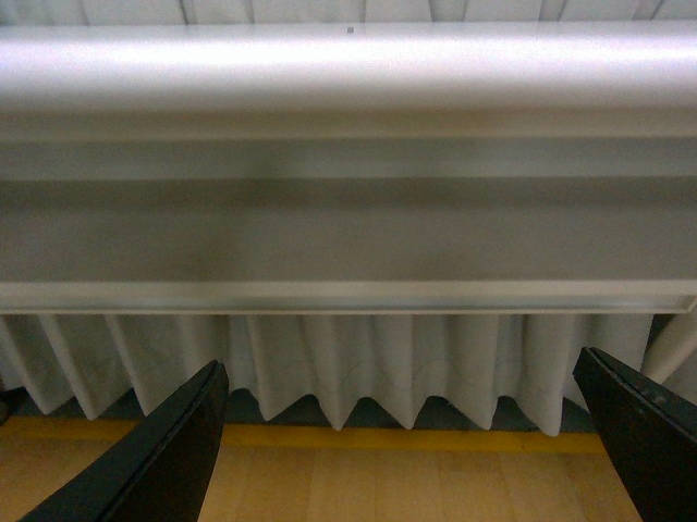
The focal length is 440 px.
A string stretched from the spot at pixel column 325, row 397 to the spot at pixel column 286, row 474 would measure 14.8 cm.
A string stretched from the spot at pixel column 349, row 479 to the spot at pixel column 515, row 365 would measure 37.4 cm.
A string stretched from the spot at pixel column 133, row 345 to the spot at pixel column 441, row 385 would measure 58.0 cm.
The distance from the camera to the spot at pixel column 286, row 474 comes out to 76.5 cm.
